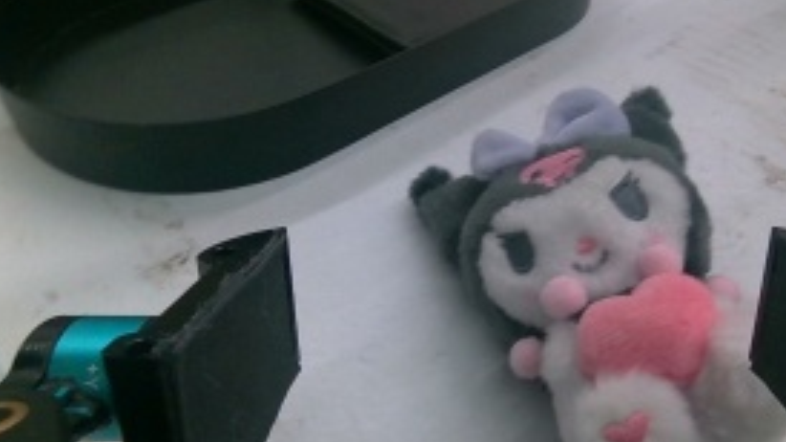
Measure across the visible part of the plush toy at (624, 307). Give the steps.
Actual span ≈ 5.6 cm
Edge pixels: (515, 371), (709, 259)
Apparent span = sqrt((709 - 515)^2 + (371 - 259)^2) = 224 px
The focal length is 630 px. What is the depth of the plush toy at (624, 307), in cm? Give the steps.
Distance from the camera = focal length * actual span / apparent span = 630 * 5.6 / 224 = 15.8 cm
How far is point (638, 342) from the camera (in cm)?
12.6
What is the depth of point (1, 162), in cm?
22.2
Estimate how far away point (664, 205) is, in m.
0.15
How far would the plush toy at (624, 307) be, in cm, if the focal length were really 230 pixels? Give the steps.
Distance from the camera = focal length * actual span / apparent span = 230 * 5.6 / 224 = 5.8 cm
